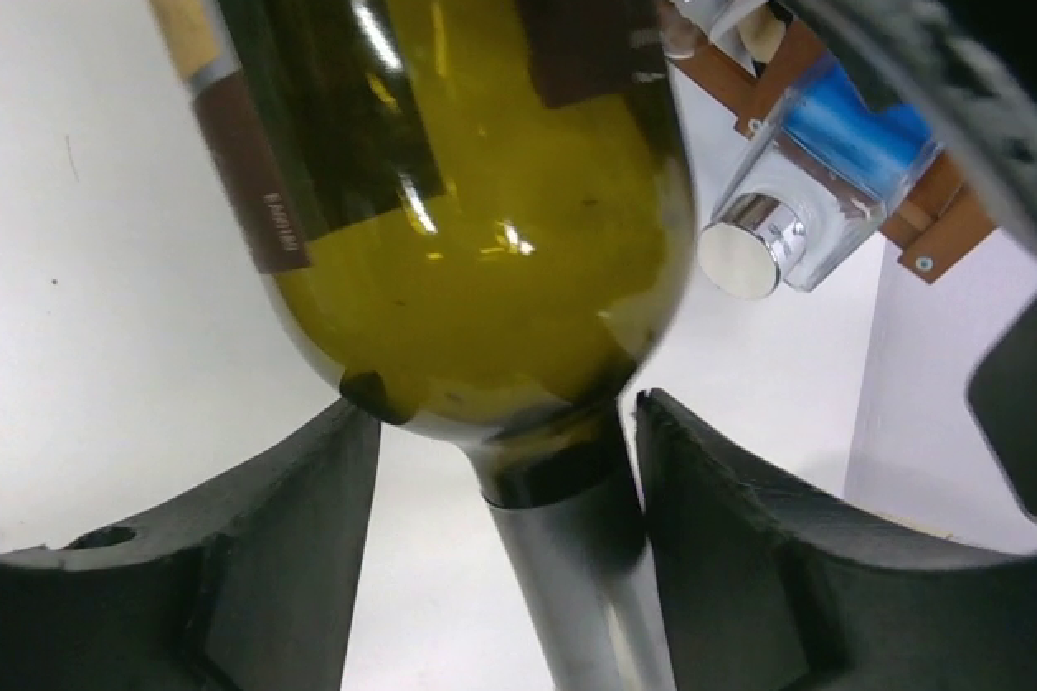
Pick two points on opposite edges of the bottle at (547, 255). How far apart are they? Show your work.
Real span ≈ 6.0 cm
Edges: (304, 353), (690, 198)
Span in the image = √((690 - 304)² + (353 - 198)²) = 416 px
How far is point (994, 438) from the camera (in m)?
0.110
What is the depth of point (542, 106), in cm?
8.8
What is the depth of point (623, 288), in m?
0.098
